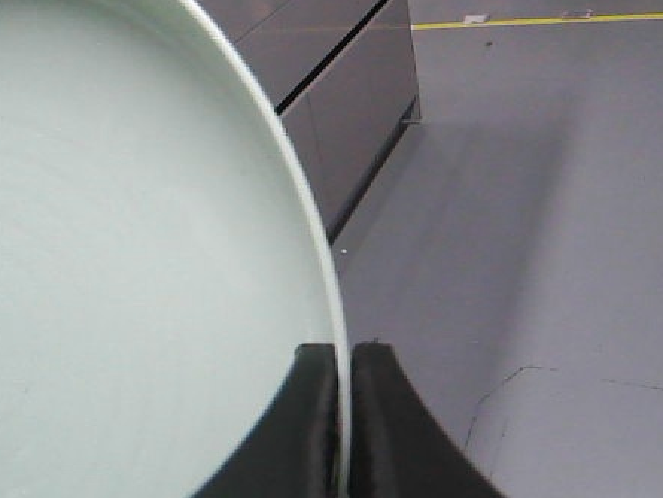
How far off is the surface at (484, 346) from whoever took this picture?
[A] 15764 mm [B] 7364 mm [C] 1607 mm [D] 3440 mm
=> [C]
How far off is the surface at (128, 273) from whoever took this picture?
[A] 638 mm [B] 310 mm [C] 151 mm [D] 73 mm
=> [C]
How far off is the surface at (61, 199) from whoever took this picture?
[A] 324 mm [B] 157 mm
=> [B]
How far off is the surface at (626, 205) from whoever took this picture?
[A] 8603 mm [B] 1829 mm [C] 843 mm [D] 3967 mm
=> [B]
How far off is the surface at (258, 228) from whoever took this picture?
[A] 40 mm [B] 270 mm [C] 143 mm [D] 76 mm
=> [C]
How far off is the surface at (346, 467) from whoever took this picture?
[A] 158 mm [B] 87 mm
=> [B]
